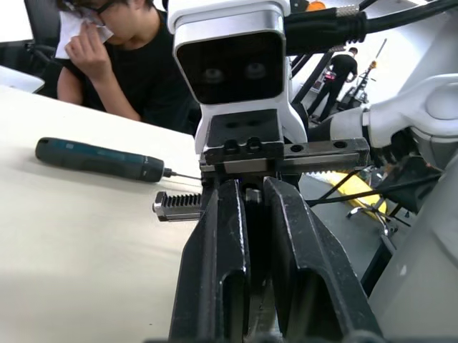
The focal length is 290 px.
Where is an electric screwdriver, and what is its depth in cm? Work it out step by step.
Pixel: (92, 159)
Opposite edges: (115, 175), (120, 152)
Size in pixels = sqrt((120 - 115)^2 + (175 - 152)^2) = 24 px
Real size ≈ 3.4 cm
Depth = focal length * real size / size in pixels = 290 * 3.4 / 24 = 41.1 cm
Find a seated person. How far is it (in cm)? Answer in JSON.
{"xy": [129, 63], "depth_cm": 85.3}
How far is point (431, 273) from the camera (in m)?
0.23
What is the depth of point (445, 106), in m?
0.24
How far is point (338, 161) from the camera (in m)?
0.13
